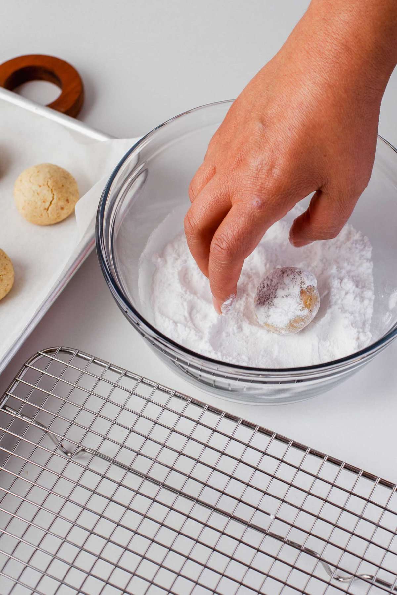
Distance of the cookie dough ball at (287, 300) from the lens?
A) 16 inches B) 2 inches C) 7 inches D) 3 inches
A) 16 inches
